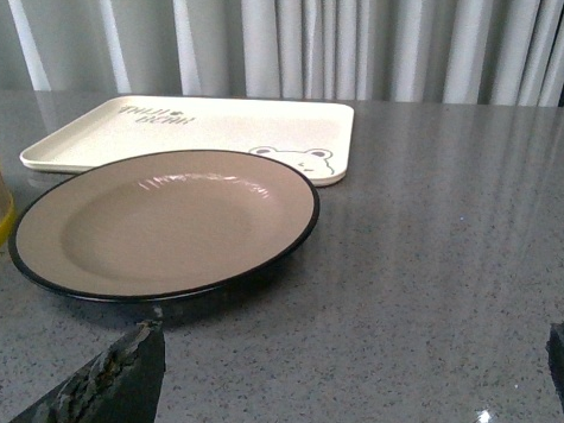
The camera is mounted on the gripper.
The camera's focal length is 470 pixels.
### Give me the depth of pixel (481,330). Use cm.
30.5

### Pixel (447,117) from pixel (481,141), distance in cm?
11.2

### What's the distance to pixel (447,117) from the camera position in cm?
71.6

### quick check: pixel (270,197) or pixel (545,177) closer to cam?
pixel (270,197)

